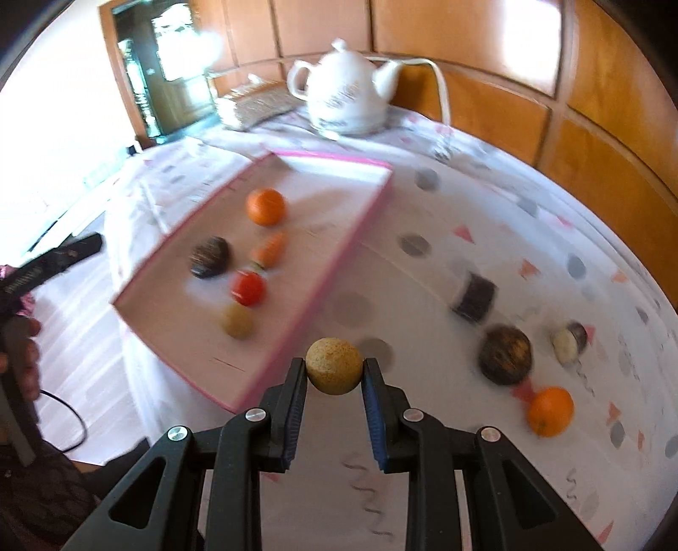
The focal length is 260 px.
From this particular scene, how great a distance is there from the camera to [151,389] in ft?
0.599

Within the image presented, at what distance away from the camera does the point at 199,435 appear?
2.73 inches

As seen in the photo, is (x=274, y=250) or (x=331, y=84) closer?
(x=274, y=250)

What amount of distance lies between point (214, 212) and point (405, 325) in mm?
257

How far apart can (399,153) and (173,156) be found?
22.27 inches

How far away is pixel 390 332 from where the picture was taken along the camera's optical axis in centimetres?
19.3

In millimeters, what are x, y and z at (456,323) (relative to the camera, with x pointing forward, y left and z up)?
(193, -99, -23)

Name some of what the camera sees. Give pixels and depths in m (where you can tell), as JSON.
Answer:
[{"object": "dark round fruit", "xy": [505, 355], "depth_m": 0.153}, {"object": "round tan fruit", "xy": [334, 365], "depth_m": 0.107}, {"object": "tomato", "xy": [248, 287], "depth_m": 0.196}, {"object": "pink tray", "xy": [343, 263]}, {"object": "orange", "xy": [550, 411]}, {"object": "carrot", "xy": [268, 250], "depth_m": 0.221}]

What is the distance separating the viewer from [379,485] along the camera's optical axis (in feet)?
0.429

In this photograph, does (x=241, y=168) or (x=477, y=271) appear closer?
(x=477, y=271)

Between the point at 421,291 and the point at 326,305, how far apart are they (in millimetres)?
81

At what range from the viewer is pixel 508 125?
28.8 cm

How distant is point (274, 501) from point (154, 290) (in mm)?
233

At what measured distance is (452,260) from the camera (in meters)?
0.230

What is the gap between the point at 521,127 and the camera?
27.1 centimetres

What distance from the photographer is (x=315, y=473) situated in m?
0.138

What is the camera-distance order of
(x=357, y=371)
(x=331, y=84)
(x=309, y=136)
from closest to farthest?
(x=357, y=371)
(x=331, y=84)
(x=309, y=136)

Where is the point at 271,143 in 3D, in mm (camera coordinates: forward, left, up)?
(425, 117, 290)
